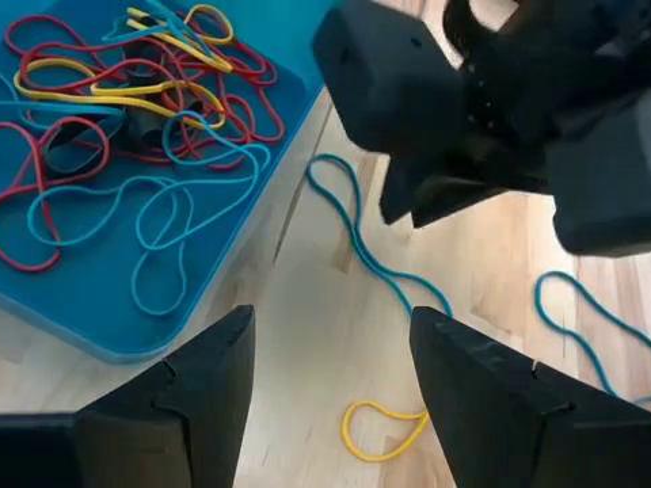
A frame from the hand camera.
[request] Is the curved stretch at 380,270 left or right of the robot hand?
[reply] right
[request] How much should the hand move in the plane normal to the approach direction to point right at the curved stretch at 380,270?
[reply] 4 centimetres right, then 5 centimetres down
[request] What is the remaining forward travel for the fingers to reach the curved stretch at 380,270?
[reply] roughly 16 centimetres
